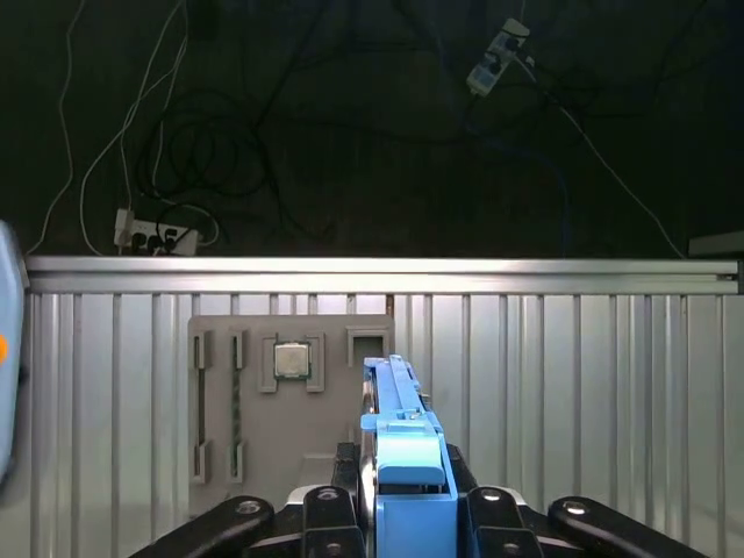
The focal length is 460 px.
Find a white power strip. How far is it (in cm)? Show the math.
Pixel: (135, 233)
Endpoints: (115, 226), (196, 247)
Apparent size = √((196 - 115)² + (247 - 226)²) = 84 px
True size ≈ 23.0 cm
Depth = focal length × true size / apparent size = 460 × 23.0 / 84 = 126.0 cm
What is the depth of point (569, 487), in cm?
48.3
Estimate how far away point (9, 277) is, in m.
0.427
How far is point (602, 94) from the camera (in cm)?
133.9
